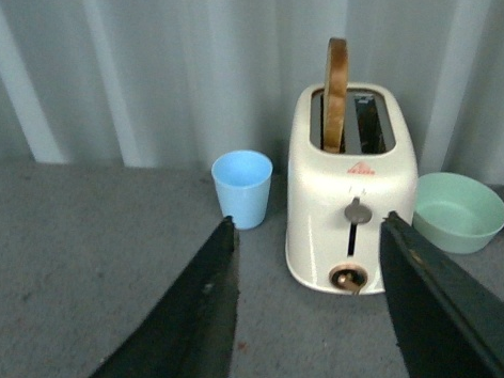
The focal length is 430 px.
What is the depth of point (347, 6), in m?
0.52
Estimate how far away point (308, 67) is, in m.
0.58
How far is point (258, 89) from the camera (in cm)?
61.2
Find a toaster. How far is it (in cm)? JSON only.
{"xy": [344, 193], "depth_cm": 39.1}
